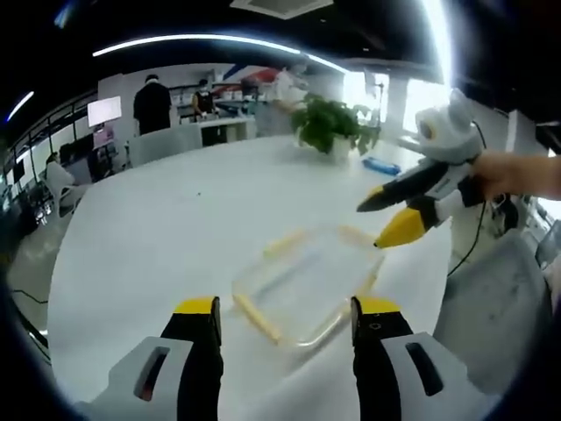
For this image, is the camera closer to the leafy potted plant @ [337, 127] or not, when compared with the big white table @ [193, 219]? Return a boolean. false
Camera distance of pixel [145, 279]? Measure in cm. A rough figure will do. Approximately 23 centimeters.
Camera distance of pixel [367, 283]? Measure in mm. It's 253 millimeters away.
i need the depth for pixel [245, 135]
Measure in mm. Somewhere near 2889 millimeters.
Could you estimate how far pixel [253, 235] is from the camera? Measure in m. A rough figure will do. That's 0.34 meters.
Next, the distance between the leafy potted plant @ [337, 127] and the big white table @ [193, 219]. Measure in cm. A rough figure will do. The distance is about 59 centimeters.
